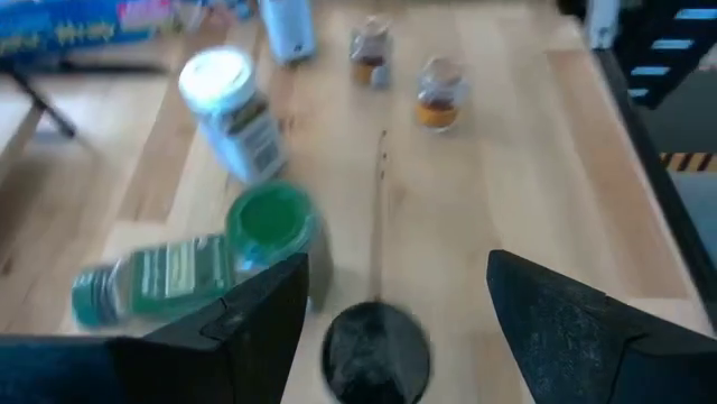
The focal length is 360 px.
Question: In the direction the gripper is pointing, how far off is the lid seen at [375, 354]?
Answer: 0.015 metres.

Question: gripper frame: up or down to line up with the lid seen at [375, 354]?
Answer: Down.

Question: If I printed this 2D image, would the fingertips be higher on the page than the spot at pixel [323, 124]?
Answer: No.

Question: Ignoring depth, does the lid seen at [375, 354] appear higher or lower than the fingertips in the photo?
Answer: Lower.

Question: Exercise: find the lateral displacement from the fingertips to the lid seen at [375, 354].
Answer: 0.004 metres left.

